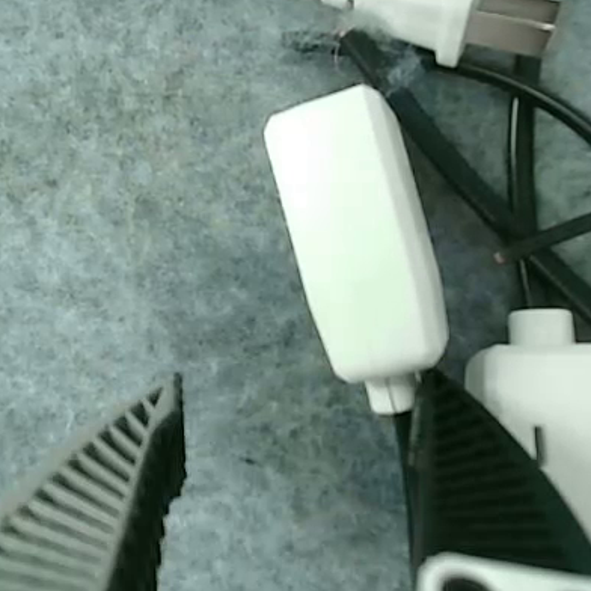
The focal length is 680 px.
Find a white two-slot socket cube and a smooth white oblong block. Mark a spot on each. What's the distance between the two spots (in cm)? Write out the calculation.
White two-slot socket cube: pixel (575, 428), depth ≈ 12.1 cm
Smooth white oblong block: pixel (356, 234), depth ≈ 11.6 cm
Gap in the image plane ≈ 5.2 cm
Depth gap = 12.1 - 11.6 = 0.5 cm
Straight-line distance = √(gap in the image plane² + depth gap²) = √(5.2² + 0.5²) = 5.2 cm
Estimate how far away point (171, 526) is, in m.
0.143
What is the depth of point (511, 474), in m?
0.095
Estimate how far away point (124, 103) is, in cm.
14.9
